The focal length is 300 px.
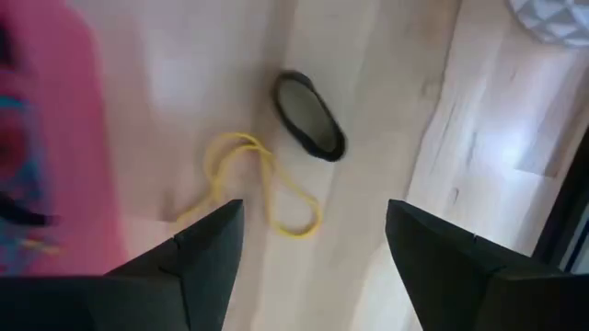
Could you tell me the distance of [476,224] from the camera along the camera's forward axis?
22.9 centimetres

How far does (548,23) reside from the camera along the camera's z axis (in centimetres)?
15.9

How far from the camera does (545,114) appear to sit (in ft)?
0.714

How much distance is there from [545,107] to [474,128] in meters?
0.060

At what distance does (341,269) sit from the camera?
214 millimetres

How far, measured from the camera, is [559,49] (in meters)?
0.206

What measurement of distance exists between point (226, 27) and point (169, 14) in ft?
0.096

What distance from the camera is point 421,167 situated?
0.207 metres

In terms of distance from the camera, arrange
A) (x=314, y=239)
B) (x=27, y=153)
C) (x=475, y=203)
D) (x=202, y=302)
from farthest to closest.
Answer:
(x=475, y=203) > (x=314, y=239) > (x=27, y=153) > (x=202, y=302)

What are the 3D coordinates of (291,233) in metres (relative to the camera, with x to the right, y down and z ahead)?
(-0.001, 0.045, 0.198)

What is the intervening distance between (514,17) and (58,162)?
0.942ft

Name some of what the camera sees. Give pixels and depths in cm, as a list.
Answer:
- pale wooden counter (396, 110): 19.3 cm

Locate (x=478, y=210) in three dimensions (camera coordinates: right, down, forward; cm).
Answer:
(14.1, 3.4, 22.6)

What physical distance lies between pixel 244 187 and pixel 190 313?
0.124m

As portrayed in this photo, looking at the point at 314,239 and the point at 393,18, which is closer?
the point at 393,18

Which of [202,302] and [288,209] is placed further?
[288,209]

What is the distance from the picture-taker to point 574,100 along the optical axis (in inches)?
8.65

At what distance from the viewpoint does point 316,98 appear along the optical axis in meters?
0.178
